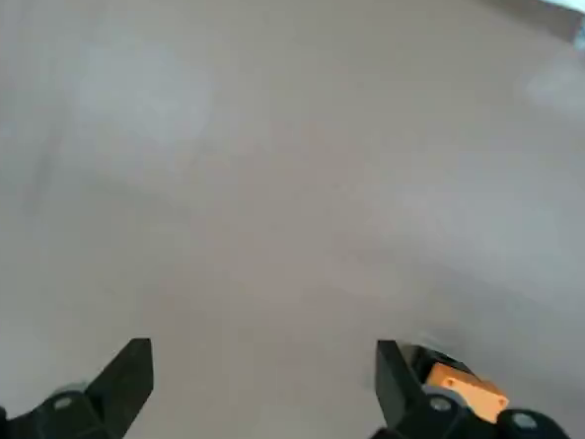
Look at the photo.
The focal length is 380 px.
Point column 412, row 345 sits 51.0 cm from the camera.
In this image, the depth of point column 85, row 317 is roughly 51.0 cm.
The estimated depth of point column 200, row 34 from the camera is 46.8 cm.
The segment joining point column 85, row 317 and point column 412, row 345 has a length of 44.3 cm.
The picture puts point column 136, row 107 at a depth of 47.9 cm.
